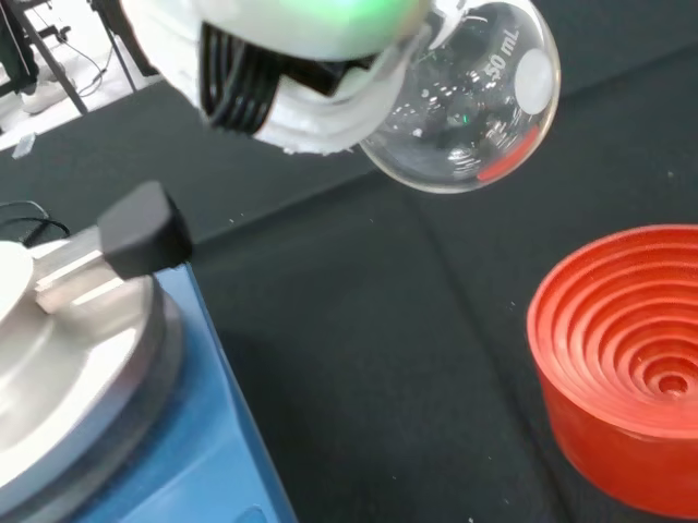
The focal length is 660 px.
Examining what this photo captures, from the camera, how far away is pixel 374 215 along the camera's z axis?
16.54 inches

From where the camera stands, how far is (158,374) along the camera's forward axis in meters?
0.26

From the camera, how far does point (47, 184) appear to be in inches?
24.00

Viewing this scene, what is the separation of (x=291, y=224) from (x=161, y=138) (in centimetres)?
23.0

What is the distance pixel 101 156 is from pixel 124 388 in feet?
1.41

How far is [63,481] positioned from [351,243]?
219 mm

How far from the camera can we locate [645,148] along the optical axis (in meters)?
0.39

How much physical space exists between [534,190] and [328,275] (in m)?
0.13

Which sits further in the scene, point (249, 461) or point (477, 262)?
point (477, 262)

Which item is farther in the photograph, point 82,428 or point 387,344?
point 387,344

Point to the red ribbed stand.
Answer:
(629, 365)

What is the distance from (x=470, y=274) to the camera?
35.5cm

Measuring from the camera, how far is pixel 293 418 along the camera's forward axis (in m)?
0.32

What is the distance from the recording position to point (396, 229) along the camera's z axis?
0.40 meters

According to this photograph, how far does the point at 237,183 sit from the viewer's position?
1.654ft

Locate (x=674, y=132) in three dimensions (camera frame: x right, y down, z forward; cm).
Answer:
(18.6, -7.5, 38.8)

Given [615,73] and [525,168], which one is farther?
[615,73]

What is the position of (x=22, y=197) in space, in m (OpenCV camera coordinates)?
(-0.296, -0.058, 0.605)
